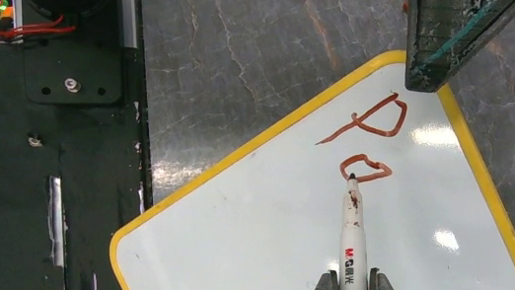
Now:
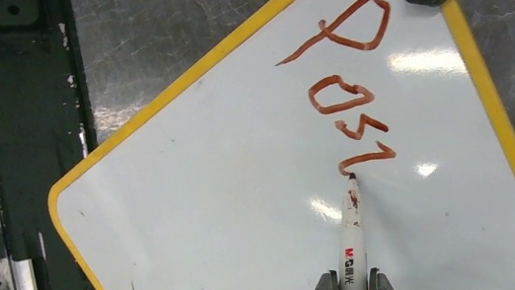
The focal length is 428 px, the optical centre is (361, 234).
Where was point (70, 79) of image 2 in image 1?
[137, 146]
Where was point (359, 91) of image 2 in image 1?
[380, 167]
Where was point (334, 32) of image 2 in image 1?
[363, 122]
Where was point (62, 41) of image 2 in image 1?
[135, 116]
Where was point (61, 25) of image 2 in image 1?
[136, 103]
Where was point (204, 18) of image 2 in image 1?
[251, 100]
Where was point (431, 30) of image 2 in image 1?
[437, 123]
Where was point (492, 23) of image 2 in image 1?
[496, 111]
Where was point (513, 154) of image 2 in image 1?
[501, 222]
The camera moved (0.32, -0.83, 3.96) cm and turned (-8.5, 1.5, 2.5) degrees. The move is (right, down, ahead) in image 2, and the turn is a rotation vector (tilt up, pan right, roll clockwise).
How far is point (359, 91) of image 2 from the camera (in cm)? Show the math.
In image 1: (380, 167)
Lens distortion: small
With the camera's turn undone = (380, 167) rotated by (8.5, -1.5, -2.5) degrees = (365, 99)
Parallax in y = 99 - 91 = 8 px, too small to triangulate
Depth ≈ 16.8 cm
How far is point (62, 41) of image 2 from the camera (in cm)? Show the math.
In image 1: (135, 116)
Lens distortion: small
With the camera's turn undone = (135, 116) rotated by (8.5, -1.5, -2.5) degrees = (101, 53)
Parallax in x = 101 - 62 = 39 px
Pixels from centre = 101 - 361 = -260 px
Depth = (focal length * move right - pixels from centre * move ahead) / parallax = (428 * 0.32 - (-260) * 3.96) / 39 = (136.96 - (-1029.6)) / 39 = 1166.56 / 39 = 29.9 cm
